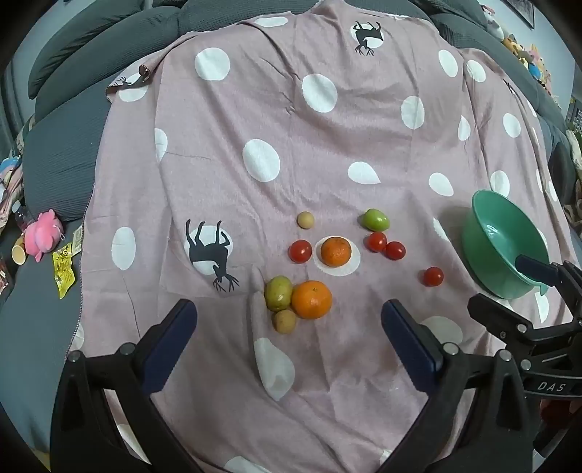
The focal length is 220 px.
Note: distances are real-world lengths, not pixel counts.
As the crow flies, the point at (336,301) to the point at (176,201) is 25cm.
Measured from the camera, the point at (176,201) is 28cm away.
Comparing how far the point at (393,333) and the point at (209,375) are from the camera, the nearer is the point at (393,333).
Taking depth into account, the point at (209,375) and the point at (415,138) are 54cm apart.
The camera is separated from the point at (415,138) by 38cm.
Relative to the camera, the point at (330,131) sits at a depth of 36cm.
